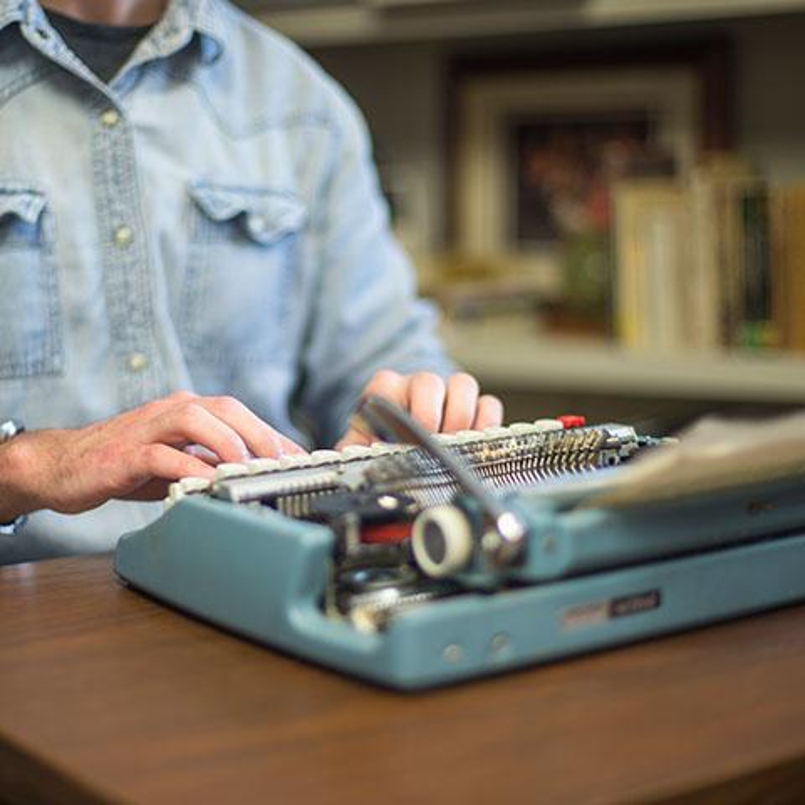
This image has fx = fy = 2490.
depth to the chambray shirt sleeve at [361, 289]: 1.96 m
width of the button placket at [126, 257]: 0.03 m
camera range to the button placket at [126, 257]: 1.82 m
